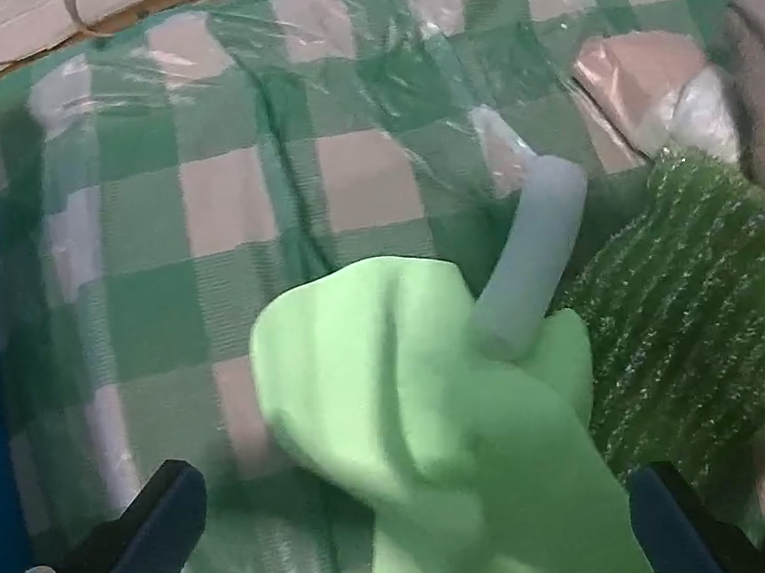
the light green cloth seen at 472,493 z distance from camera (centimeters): 14.0
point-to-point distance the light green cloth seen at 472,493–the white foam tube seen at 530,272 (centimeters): 6.7
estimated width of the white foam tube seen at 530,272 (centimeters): 2.0
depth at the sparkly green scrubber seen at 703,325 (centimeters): 14.3
